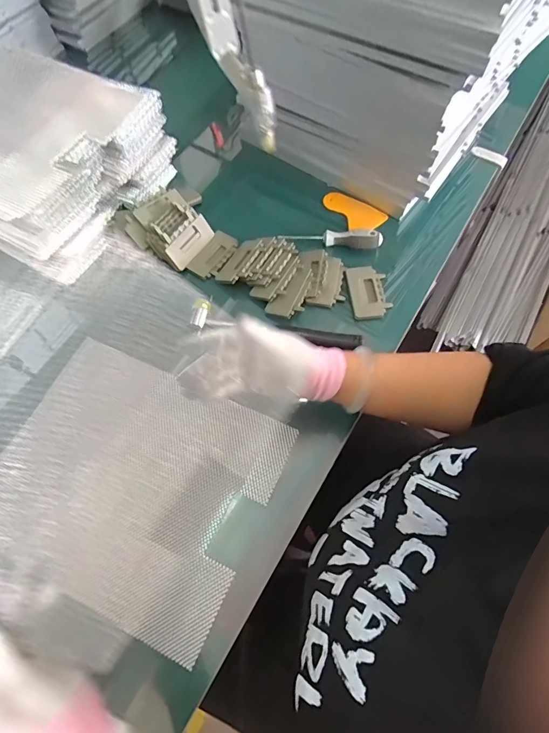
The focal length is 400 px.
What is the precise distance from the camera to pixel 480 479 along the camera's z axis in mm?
280

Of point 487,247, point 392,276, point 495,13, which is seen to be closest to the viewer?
point 495,13

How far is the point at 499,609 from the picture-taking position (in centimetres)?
23.9

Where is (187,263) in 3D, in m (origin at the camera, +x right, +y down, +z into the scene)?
(-0.131, -0.156, 0.613)

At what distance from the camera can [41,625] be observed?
11.24 inches

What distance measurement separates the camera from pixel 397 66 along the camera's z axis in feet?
1.504

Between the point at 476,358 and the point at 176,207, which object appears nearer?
the point at 476,358

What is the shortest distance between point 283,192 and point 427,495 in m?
0.657

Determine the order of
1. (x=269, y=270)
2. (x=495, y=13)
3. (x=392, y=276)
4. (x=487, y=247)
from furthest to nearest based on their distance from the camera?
(x=487, y=247)
(x=392, y=276)
(x=269, y=270)
(x=495, y=13)

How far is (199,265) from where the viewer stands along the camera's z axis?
61.6cm

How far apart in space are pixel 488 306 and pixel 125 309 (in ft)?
2.775

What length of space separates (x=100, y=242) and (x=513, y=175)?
0.819m

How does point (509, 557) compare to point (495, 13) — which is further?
point (495, 13)

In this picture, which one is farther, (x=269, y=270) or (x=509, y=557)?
(x=269, y=270)

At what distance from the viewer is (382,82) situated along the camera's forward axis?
48.6cm

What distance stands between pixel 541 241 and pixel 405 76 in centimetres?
51.3

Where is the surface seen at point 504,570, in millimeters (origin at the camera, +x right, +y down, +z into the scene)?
(139, 123, 245)

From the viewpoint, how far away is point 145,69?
3.110 feet

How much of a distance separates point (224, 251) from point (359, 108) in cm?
26.8

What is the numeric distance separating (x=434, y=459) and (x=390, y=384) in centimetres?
12.6

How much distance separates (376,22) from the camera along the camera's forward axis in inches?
16.98

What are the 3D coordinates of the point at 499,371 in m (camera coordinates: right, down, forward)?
(0.234, 0.005, 0.421)

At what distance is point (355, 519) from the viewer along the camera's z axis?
35.6 cm
